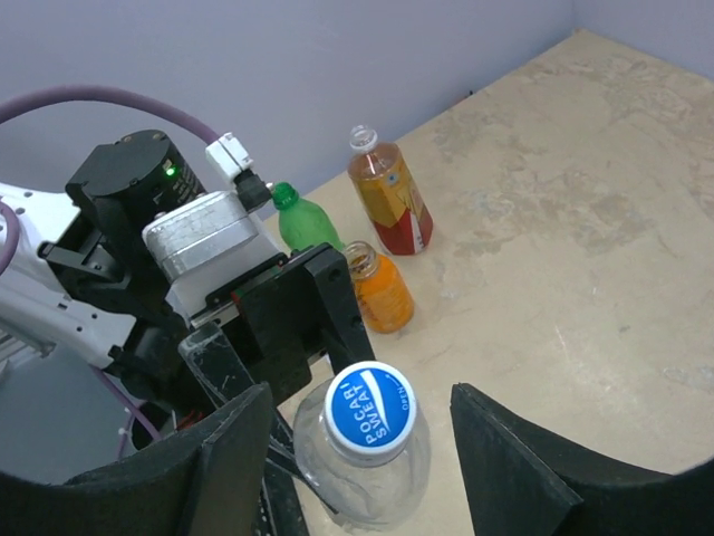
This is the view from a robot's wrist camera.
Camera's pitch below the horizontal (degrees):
45
